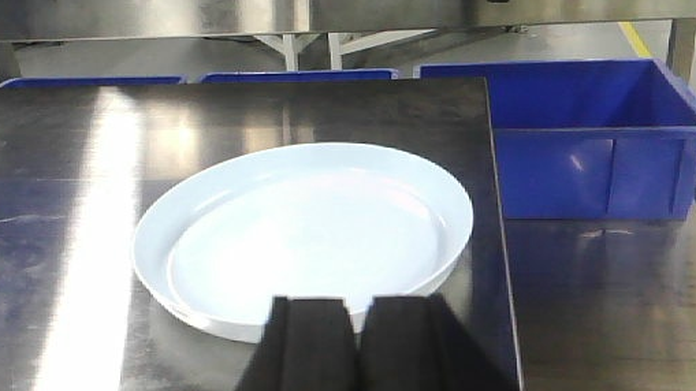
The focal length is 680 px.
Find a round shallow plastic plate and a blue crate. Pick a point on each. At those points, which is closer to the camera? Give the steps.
Round shallow plastic plate: pixel (356, 223), depth: about 39.4 cm
Blue crate: pixel (598, 138), depth: about 94.1 cm
Depths: 39.4 < 94.1
Answer: round shallow plastic plate
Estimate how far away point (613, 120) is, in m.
1.090
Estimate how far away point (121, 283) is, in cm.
35.9
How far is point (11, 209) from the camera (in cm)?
44.2
